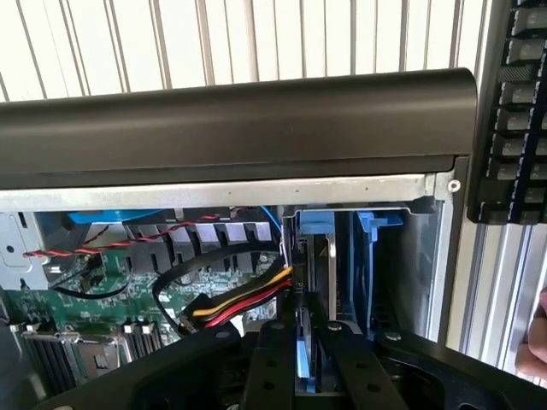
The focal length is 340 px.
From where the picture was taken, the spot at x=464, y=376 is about 8 centimeters away.
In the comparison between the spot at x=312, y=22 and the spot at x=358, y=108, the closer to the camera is the spot at x=358, y=108.
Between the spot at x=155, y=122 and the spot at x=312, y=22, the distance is 20 centimeters.
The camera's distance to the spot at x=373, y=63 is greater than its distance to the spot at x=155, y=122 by 14 centimeters.
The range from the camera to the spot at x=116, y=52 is 30 centimeters.
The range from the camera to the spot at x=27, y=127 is 14 centimeters.
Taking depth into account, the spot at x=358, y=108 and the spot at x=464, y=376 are 9 centimeters apart.
